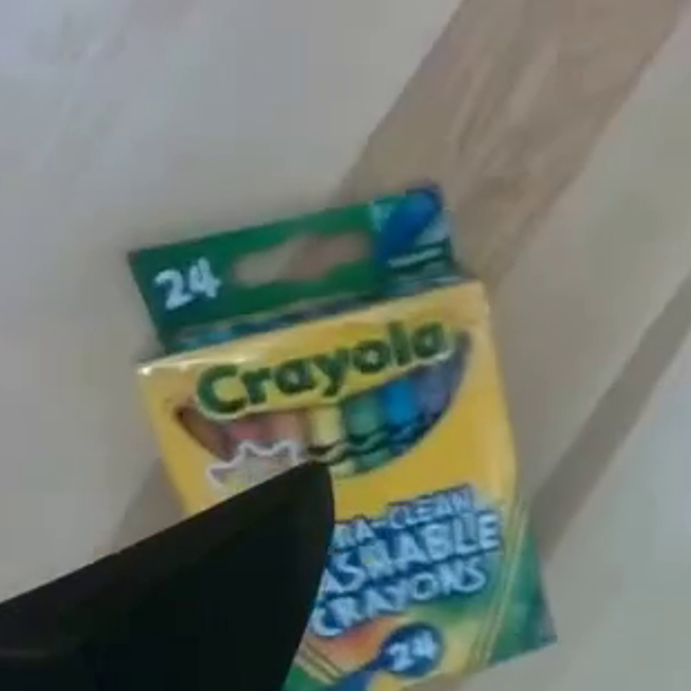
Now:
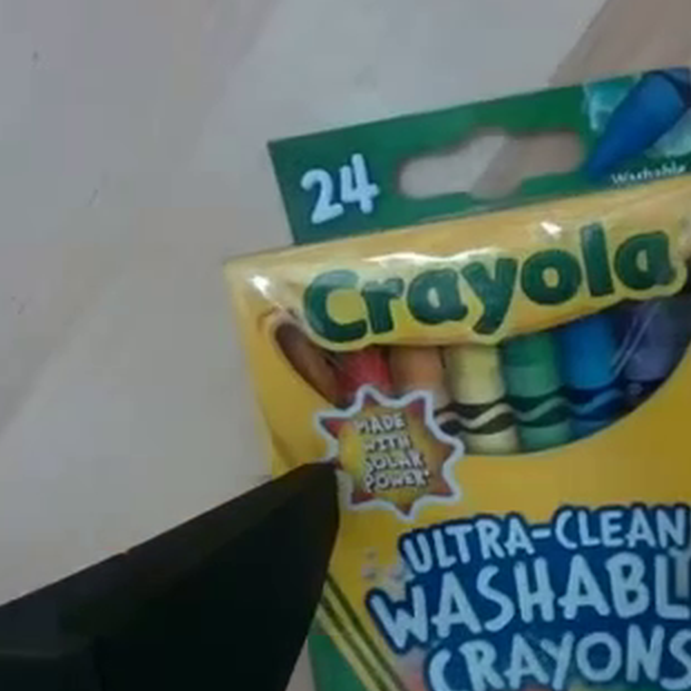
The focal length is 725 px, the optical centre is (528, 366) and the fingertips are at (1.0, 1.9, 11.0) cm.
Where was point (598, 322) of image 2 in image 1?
[403, 379]
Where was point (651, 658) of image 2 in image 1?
[456, 578]
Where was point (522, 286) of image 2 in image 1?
[354, 363]
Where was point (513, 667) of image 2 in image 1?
[369, 606]
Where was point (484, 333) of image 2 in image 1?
[329, 396]
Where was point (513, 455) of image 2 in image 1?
[354, 476]
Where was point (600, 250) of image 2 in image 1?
[402, 336]
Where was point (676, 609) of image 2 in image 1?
[468, 547]
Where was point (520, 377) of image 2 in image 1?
[354, 422]
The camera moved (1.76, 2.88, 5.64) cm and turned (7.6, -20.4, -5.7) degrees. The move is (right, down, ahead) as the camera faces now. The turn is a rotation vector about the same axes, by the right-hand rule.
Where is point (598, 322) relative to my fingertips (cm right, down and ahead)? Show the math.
Match in image 1: (403, 379)
Lens distortion: small
With the camera's turn undone = (403, 379) rotated by (-7.6, 20.4, 5.7) degrees = (658, 477)
Parallax in y = 477 − 322 = 155 px
Pixels from centre = 477 − 366 = 111 px
Depth = (focal length × move down − pixels from centre × move ahead) / parallax = (725 × 2.88 − 111 × 5.64) / 155 = (2088 − 626.04) / 155 = 1461.96 / 155 = 9.4 cm
Right of the camera = (x − centre x) × depth / focal length = (598 − 528) × 9.4 / 725 = 0.9 cm
Down from the camera = (y − centre y) × depth / focal length = (322 − 366) × 9.4 / 725 = -0.6 cm
From the fingertips = (right, down, depth) − fingertips = (0.9, -0.6, 9.4) − (1.0, 1.9, 11.0) = (-0.1, -2.5, -1.6) cm
If I closed now, would that point be between the fingertips? no
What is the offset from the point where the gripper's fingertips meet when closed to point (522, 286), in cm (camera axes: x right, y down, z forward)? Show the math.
Match in image 1: (354, 363)
Lens distortion: small
With the camera's turn undone = (354, 363) rotated by (-7.6, 20.4, 5.7) degrees = (612, 455)
Parallax in y = 455 − 286 = 169 px
Pixels from centre = 455 − 366 = 89 px
Depth = (focal length × move down − pixels from centre × move ahead) / parallax = (725 × 2.88 − 89 × 5.64) / 169 = (2088 − 501.96) / 169 = 1586.04 / 169 = 9.4 cm
Right of the camera = (x − centre x) × depth / focal length = (522 − 528) × 9.4 / 725 = -0.1 cm
Down from the camera = (y − centre y) × depth / focal length = (286 − 366) × 9.4 / 725 = -1.0 cm
From the fingertips = (right, down, depth) − fingertips = (-0.1, -1.0, 9.4) − (1.0, 1.9, 11.0) = (-1.1, -2.9, -1.6) cm
If I closed now, would that point be between the fingertips? no
